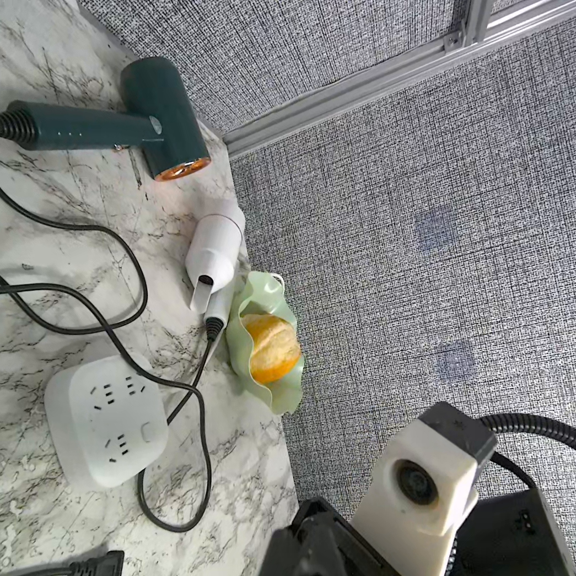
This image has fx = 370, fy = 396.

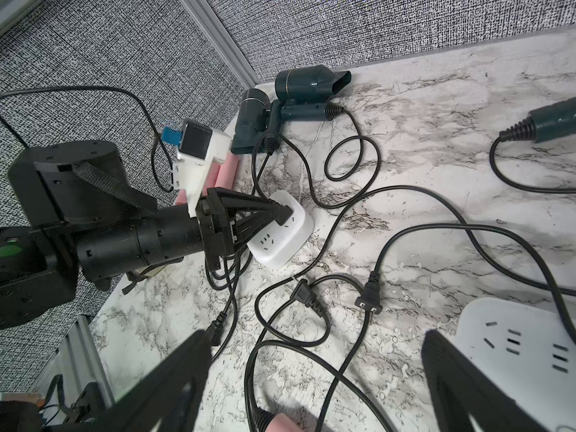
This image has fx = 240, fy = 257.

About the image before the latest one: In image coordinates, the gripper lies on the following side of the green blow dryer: right.
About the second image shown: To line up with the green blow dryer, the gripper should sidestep right.
